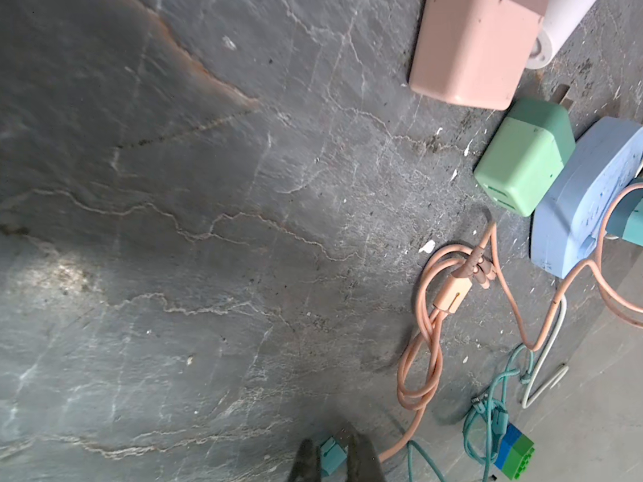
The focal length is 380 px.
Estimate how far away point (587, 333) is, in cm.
71.2
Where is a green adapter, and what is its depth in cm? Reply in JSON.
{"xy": [529, 149], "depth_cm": 18.6}
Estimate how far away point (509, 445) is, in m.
0.551
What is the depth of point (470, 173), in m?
0.204
